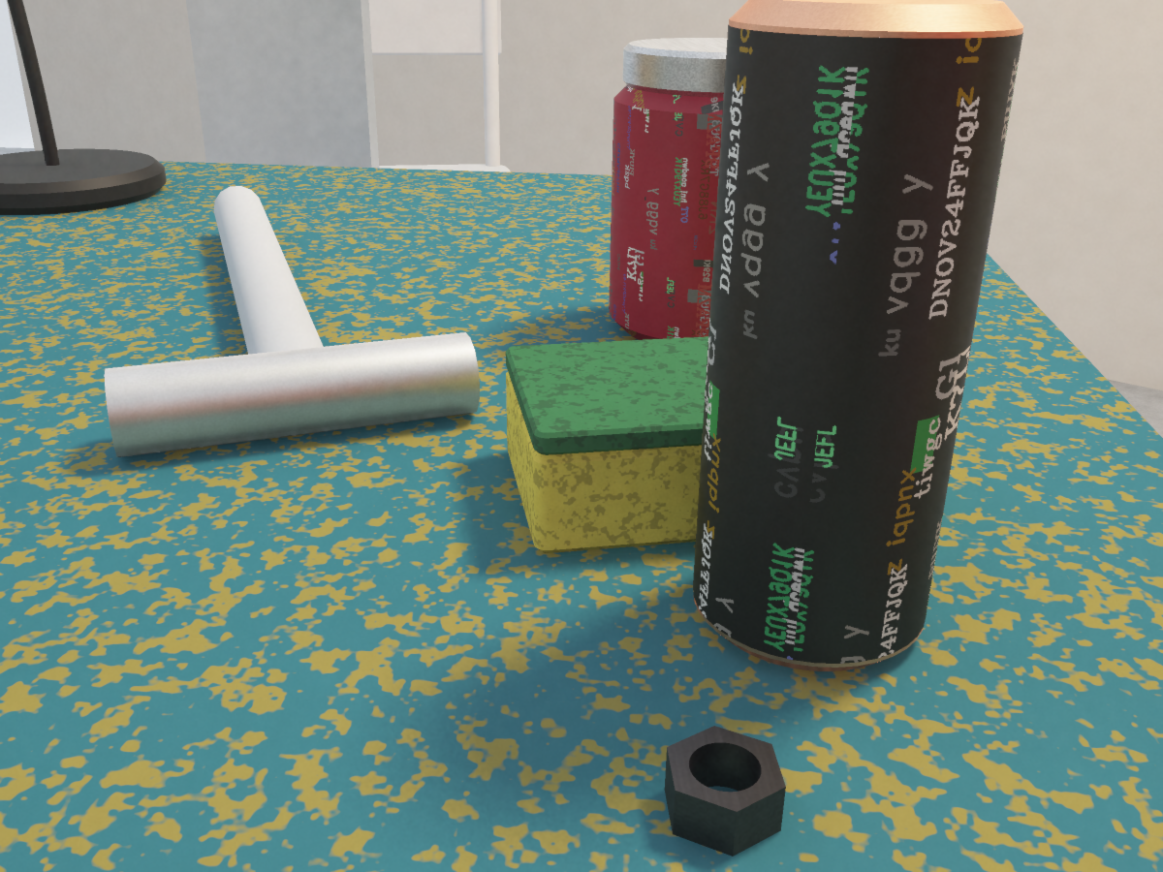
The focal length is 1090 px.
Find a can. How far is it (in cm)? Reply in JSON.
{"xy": [843, 314], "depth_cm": 19.9}
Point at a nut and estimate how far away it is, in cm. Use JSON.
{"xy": [718, 810], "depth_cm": 18.4}
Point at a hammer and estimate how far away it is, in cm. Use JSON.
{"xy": [285, 366], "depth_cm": 33.2}
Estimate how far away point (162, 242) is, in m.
0.57
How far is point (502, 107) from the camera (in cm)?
308.6
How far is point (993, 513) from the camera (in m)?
0.30
